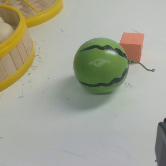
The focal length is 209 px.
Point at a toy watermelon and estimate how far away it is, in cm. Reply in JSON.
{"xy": [101, 65], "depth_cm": 24.9}
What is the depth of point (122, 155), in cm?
22.9
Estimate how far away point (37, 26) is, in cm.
46.4
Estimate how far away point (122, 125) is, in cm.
25.7
